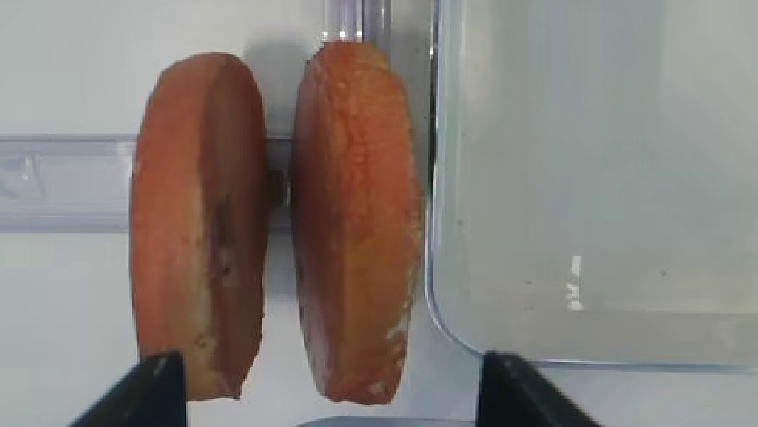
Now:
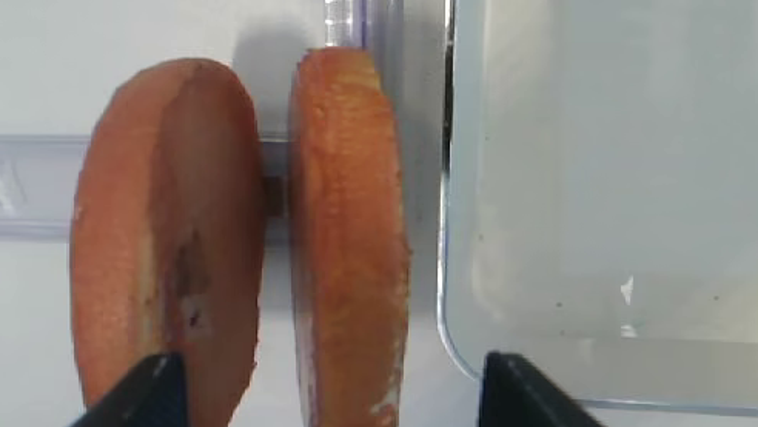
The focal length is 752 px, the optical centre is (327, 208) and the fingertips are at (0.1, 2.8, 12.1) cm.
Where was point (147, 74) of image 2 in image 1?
[187, 61]
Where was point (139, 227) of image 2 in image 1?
[191, 179]
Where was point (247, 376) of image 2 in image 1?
[257, 344]
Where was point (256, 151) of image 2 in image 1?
[263, 145]
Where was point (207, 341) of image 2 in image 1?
[235, 291]
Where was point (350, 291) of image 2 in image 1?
[373, 225]
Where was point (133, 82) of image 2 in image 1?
[176, 66]
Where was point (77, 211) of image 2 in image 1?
[136, 167]
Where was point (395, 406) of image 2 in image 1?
[405, 334]
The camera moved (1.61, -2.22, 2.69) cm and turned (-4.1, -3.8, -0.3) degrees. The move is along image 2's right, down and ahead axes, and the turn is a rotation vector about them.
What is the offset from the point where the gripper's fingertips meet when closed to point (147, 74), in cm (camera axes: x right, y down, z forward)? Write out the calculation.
Match in image 1: (187, 61)
Lens distortion: small
Without the rotation = (187, 61) rotated by (4.1, 3.8, 0.3) degrees = (237, 5)
Shift in x = 237 - 147 = 90 px
Pixels from centre = 237 - 327 = -90 px
Depth = (focal length × move right - pixels from centre × move ahead) / shift = (752 × 1.61 - (-90) × 2.69) / 90 = (1210.72 - (-242.1)) / 90 = 1452.82 / 90 = 16.1 cm
Right of the camera = (x - centre x) × depth / focal length = (147 - 327) × 16.1 / 752 = -3.9 cm
Down from the camera = (y - centre y) × depth / focal length = (74 - 208) × 16.1 / 752 = -2.9 cm
Offset = (right, down, depth) - fingertips = (-3.9, -2.9, 16.1) - (0.1, 2.8, 12.1) = (-4.0, -5.7, 4.0) cm
Is that point where the fingertips would close? no
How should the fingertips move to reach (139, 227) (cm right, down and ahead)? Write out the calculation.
Match in image 1: (191, 179)
Lens distortion: small
Without the rotation = (191, 179) rotated by (4.1, 3.8, 0.3) degrees = (242, 125)
Shift in x = 242 - 139 = 103 px
Pixels from centre = 242 - 327 = -85 px
Depth = (focal length × move right - pixels from centre × move ahead) / shift = (752 × 1.61 - (-85) × 2.69) / 103 = (1210.72 - (-228.65)) / 103 = 1439.37 / 103 = 14.0 cm
Right of the camera = (x - centre x) × depth / focal length = (139 - 327) × 14.0 / 752 = -3.5 cm
Down from the camera = (y - centre y) × depth / focal length = (227 - 208) × 14.0 / 752 = 0.4 cm
Offset = (right, down, depth) - fingertips = (-3.5, 0.4, 14.0) - (0.1, 2.8, 12.1) = (-3.6, -2.4, 1.9) cm
Is that point where the fingertips would close? no
